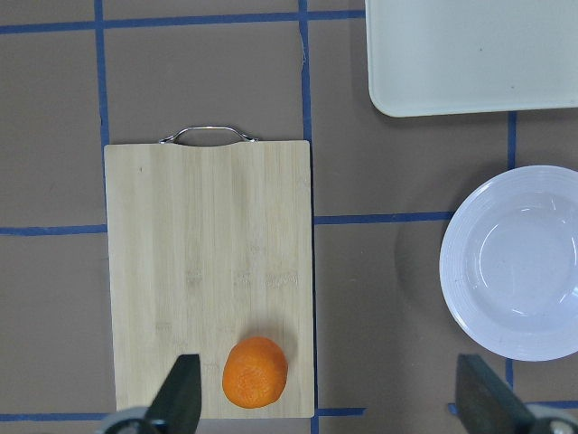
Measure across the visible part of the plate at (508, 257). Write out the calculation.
Actual span ~ 21.8 cm
Edge pixels: (508, 171), (508, 357)
Span in pixels = 357 - 171 = 186 px
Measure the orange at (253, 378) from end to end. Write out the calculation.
Actual span ~ 7.5 cm
Edge pixels: (250, 407), (259, 337)
Span in pixels = sqrt((259 - 250)**2 + (407 - 337)**2) = 71 px
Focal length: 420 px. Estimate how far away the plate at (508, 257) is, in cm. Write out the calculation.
Distance from the camera = focal length * actual span / span in pixels = 420 * 21.8 / 186 = 49.2 cm
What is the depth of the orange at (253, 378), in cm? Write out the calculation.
Distance from the camera = focal length * actual span / span in pixels = 420 * 7.5 / 71 = 44.4 cm
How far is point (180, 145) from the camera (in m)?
0.500
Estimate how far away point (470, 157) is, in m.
0.500
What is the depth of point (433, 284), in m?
0.512
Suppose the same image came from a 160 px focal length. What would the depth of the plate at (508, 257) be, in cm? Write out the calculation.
Distance from the camera = focal length * actual span / span in pixels = 160 * 21.8 / 186 = 18.8 cm
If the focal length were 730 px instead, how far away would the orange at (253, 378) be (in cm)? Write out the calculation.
Distance from the camera = focal length * actual span / span in pixels = 730 * 7.5 / 71 = 77.1 cm
